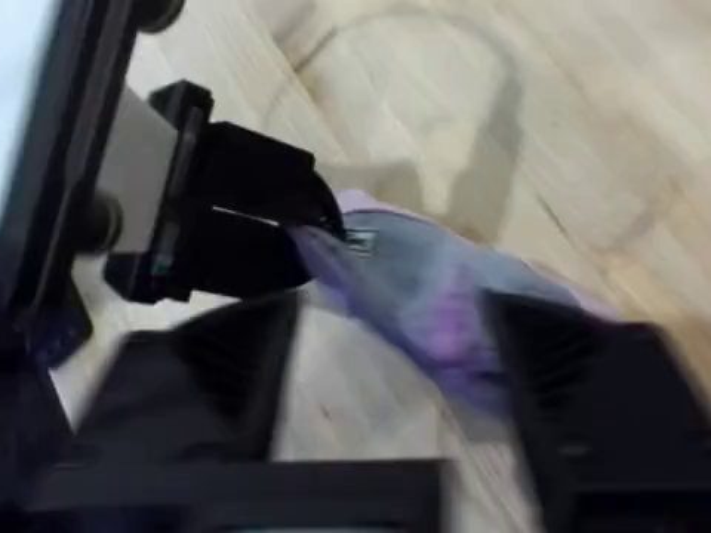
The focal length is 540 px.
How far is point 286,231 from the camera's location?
0.978 feet

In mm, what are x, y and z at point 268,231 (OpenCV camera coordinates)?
(-45, -18, 289)

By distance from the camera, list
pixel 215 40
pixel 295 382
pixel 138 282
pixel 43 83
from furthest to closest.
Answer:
1. pixel 215 40
2. pixel 295 382
3. pixel 138 282
4. pixel 43 83

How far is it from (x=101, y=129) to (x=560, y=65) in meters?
0.30

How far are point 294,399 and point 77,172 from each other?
0.31m

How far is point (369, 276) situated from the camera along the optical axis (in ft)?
0.94

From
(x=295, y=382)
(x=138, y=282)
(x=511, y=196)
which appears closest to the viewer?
(x=138, y=282)

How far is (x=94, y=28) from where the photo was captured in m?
0.12

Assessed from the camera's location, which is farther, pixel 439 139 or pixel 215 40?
pixel 215 40

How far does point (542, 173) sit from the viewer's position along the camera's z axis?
0.34 m

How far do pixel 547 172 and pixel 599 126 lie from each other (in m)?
0.04

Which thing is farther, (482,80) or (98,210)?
(482,80)

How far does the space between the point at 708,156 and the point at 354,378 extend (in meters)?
0.27

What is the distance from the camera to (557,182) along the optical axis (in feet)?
1.10

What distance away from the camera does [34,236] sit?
0.399ft

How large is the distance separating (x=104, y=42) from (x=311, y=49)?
318 mm

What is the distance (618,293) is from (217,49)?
0.37 metres

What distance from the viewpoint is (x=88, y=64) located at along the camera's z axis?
0.12m

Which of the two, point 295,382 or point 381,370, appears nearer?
point 381,370

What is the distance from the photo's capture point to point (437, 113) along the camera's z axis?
14.70 inches

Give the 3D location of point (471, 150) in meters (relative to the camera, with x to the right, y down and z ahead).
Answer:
(0.079, -0.079, 0.361)

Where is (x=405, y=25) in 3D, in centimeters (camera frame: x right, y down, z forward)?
(3.6, -17.4, 38.7)

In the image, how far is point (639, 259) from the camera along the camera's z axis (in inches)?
12.35
